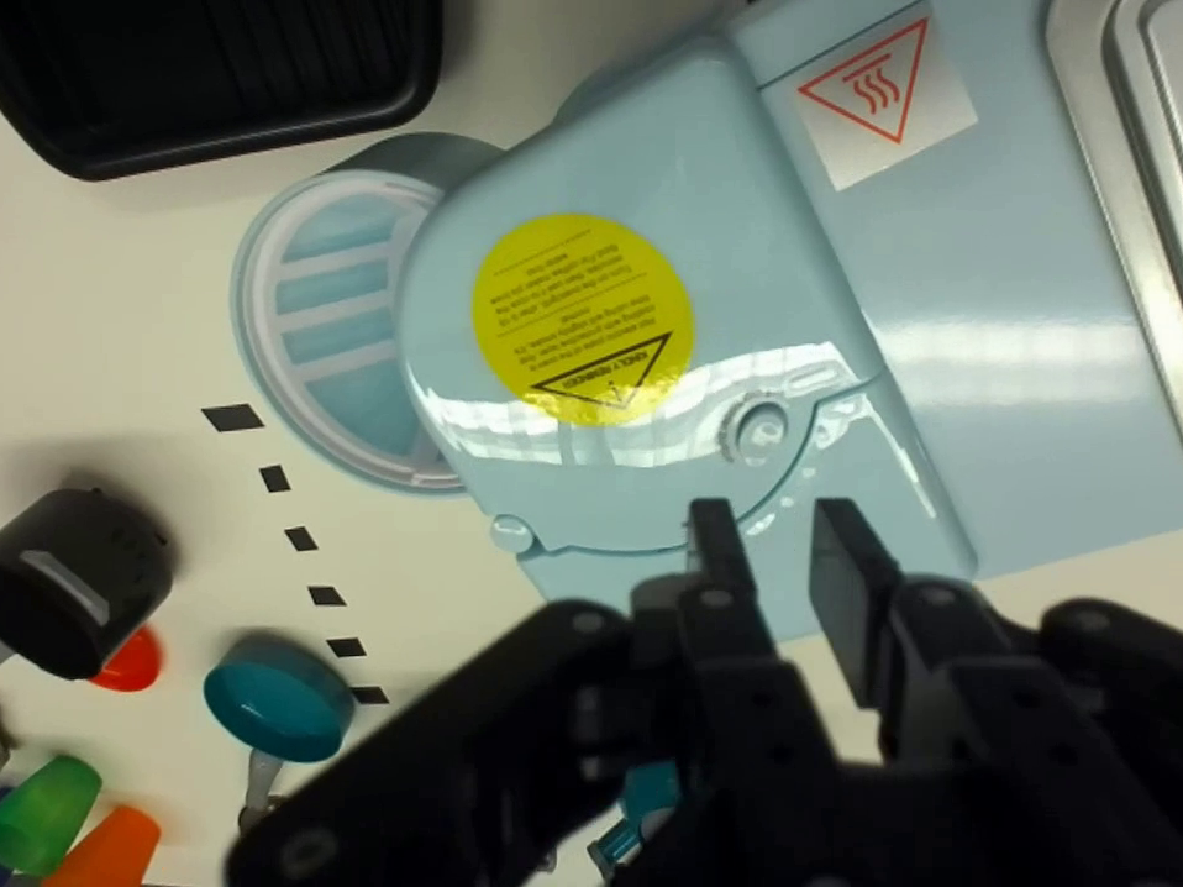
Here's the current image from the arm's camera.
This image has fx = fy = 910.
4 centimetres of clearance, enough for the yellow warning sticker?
No.
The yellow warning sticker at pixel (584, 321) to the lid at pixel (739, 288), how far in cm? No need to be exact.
4
